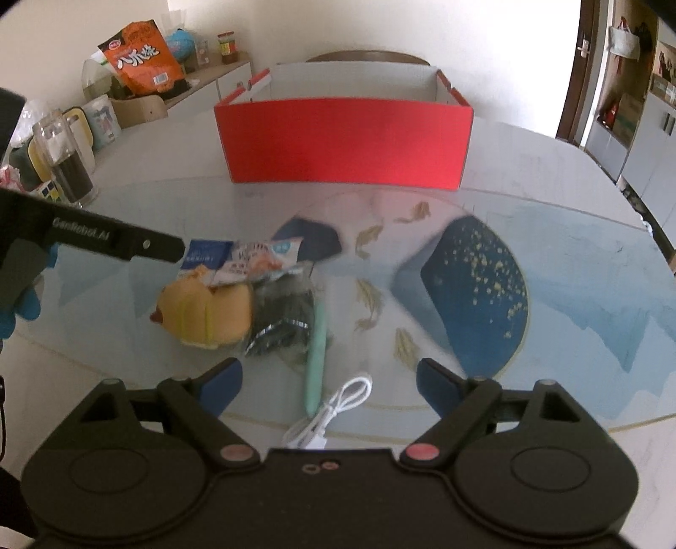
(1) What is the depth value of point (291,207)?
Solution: 333 mm
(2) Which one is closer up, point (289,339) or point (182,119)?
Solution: point (289,339)
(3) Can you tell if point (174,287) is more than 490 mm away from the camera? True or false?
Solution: false
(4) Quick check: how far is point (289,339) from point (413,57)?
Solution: 1132 mm
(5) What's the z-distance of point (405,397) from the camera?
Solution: 199 mm
